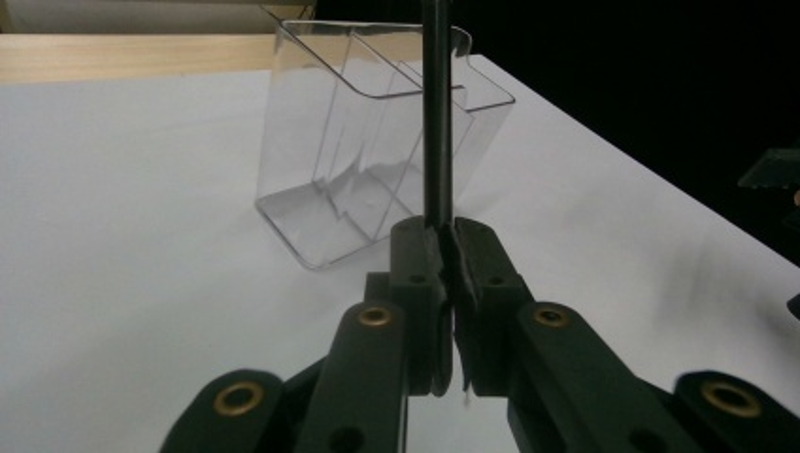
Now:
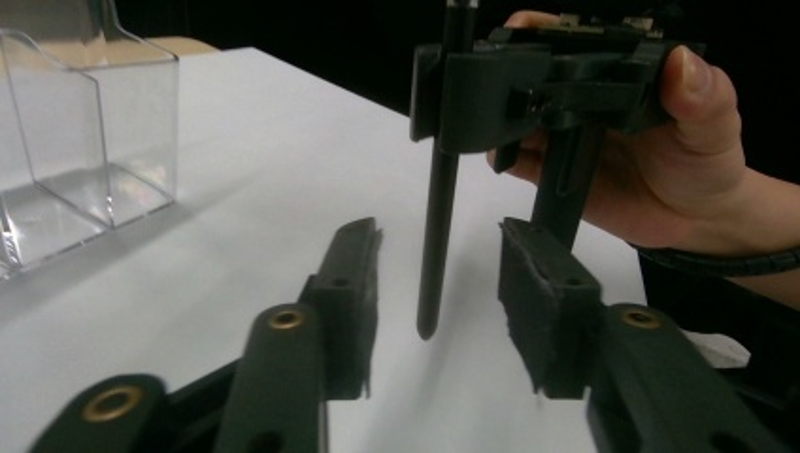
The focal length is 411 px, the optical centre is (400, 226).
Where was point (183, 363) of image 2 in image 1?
hidden
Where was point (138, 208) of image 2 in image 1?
hidden
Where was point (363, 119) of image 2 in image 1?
[581, 145]
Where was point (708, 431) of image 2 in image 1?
on the gripper
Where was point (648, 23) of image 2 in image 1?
out of view
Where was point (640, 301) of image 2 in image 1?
out of view
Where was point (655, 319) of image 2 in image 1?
on the gripper
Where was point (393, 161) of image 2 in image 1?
[614, 196]
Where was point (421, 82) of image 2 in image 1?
moved
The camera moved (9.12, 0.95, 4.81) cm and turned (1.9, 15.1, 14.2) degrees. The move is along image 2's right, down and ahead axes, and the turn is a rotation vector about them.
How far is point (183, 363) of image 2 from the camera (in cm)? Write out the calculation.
In image 1: hidden, so can't triangulate
Estimated depth ≈ 16.7 cm
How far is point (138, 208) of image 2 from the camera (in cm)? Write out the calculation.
In image 1: hidden, so can't triangulate
Estimated depth ≈ 21.8 cm
